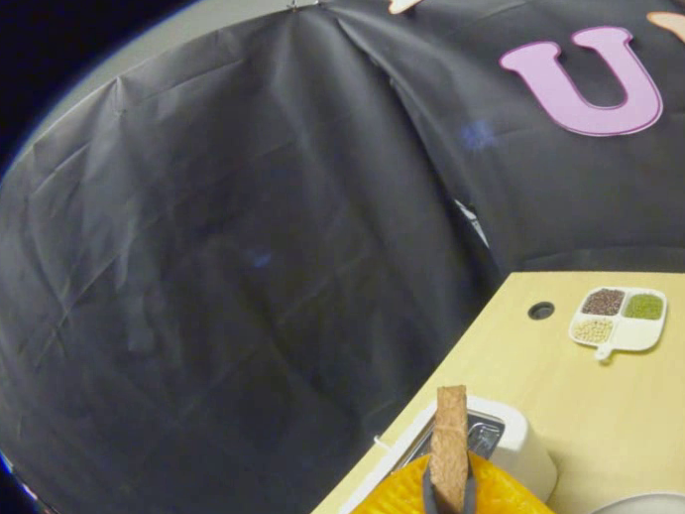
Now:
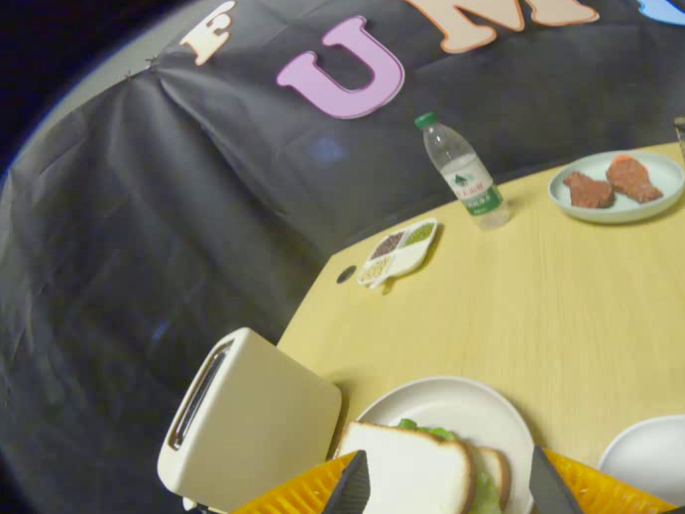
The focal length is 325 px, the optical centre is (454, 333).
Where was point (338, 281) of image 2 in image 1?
[530, 315]
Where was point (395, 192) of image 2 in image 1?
[609, 230]
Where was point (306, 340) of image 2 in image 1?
[497, 379]
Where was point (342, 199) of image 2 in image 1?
[547, 217]
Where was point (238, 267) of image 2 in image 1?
[405, 254]
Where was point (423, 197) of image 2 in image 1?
[629, 244]
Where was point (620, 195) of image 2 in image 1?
out of view
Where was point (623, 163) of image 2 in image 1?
out of view
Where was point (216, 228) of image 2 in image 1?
[390, 204]
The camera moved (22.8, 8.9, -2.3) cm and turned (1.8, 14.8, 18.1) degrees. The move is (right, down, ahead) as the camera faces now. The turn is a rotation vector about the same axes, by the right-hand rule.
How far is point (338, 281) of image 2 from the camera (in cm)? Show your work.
Match in image 1: (530, 315)
Lens distortion: too large to triangulate
Depth ~ 67.4 cm
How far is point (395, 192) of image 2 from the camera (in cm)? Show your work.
Match in image 1: (609, 230)
Lens distortion: too large to triangulate
Depth ~ 73.2 cm
